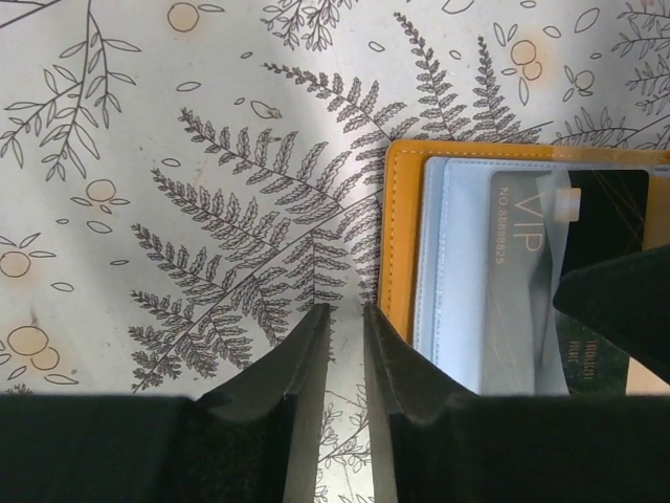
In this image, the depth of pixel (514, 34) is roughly 14.3 cm.
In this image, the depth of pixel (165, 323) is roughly 14.6 cm.
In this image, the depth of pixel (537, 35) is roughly 14.4 cm.
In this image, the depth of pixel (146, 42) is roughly 13.1 cm.
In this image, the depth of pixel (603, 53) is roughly 14.8 cm.
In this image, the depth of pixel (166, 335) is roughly 14.7 cm.
